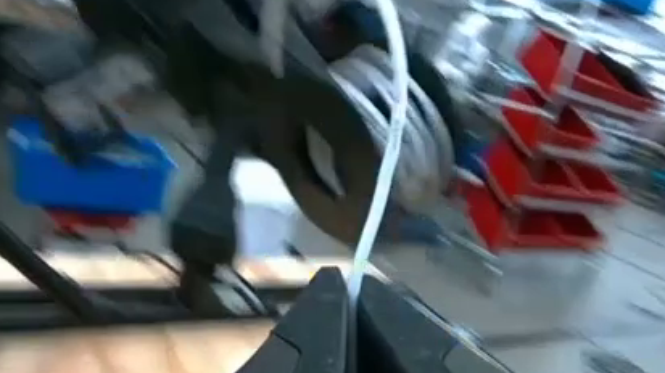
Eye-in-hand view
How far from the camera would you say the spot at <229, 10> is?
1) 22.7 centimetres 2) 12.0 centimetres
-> 1
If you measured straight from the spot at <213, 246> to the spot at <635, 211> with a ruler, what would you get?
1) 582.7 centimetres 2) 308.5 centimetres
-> 1
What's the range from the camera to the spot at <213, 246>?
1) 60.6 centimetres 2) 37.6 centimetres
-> 1
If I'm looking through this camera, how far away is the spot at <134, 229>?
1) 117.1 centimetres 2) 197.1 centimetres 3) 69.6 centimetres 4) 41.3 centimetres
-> 2
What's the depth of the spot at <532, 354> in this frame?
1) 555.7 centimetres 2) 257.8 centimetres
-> 2
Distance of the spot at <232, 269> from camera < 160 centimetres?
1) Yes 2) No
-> 1
